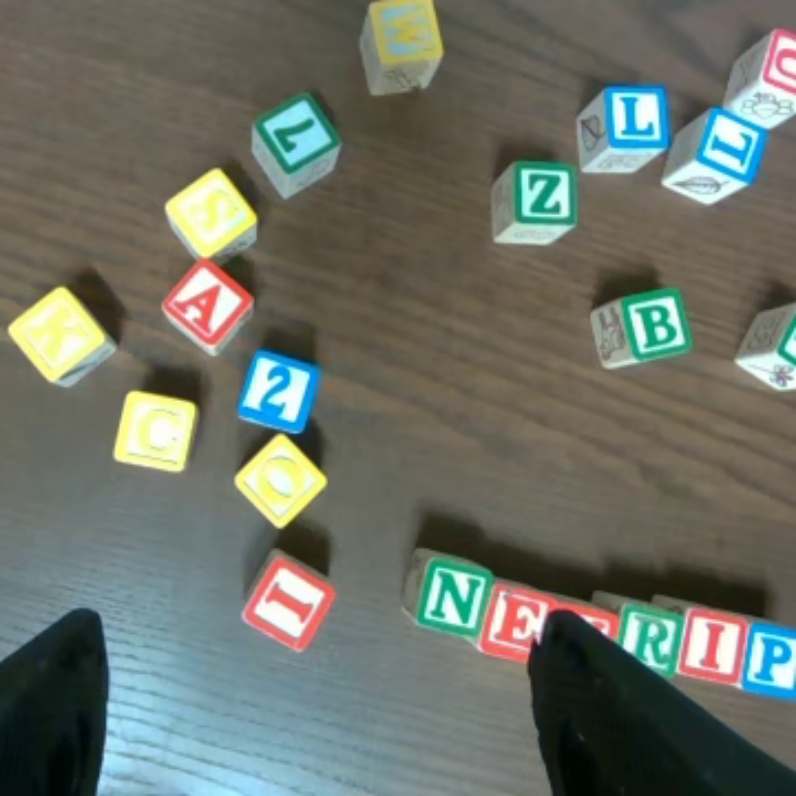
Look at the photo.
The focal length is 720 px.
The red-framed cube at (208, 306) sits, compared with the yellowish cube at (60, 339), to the right in the photo.
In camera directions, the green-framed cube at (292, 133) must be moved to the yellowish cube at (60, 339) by 97 mm to the left, 93 mm down and 17 mm back.
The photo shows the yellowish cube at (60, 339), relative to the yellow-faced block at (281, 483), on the left.
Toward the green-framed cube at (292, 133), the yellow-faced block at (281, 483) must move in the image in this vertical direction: up.
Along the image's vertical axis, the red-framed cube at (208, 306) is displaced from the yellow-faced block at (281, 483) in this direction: up.
